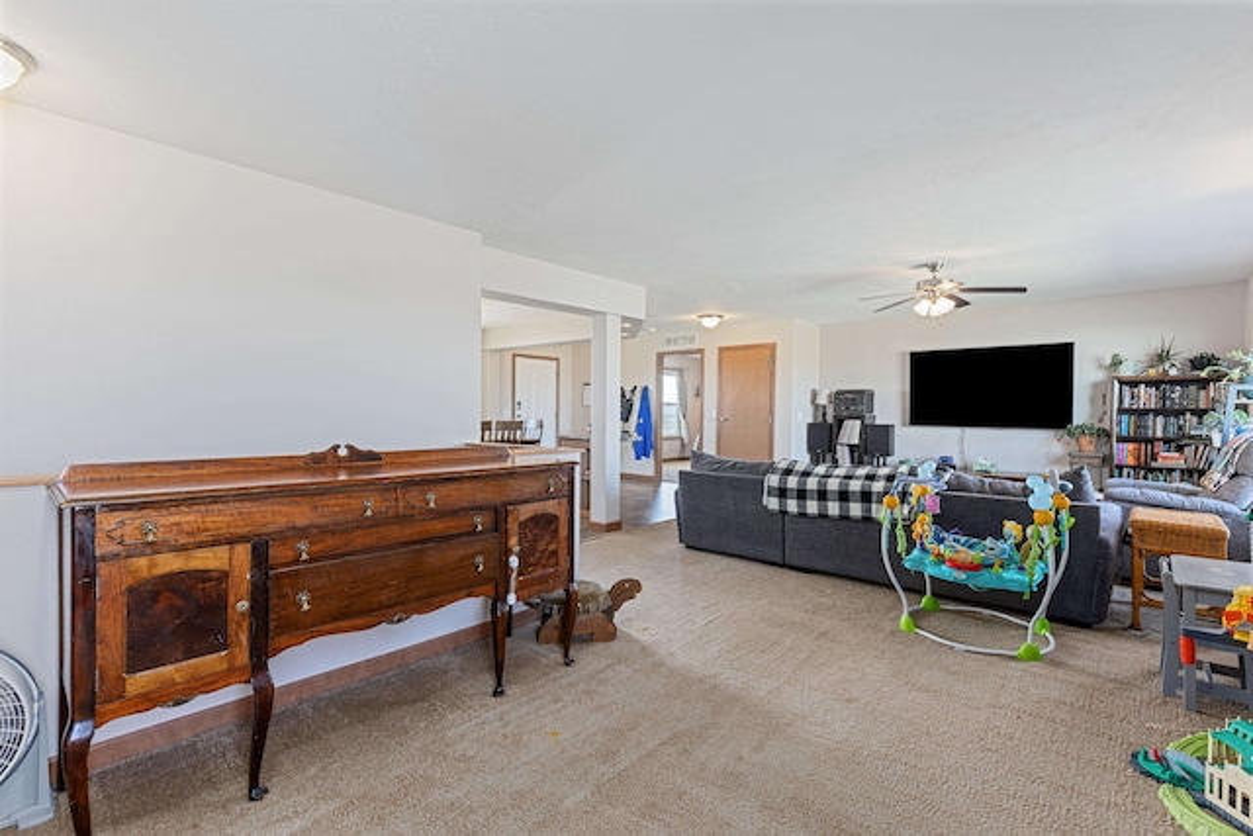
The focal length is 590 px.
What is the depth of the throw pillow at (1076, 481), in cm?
335.0
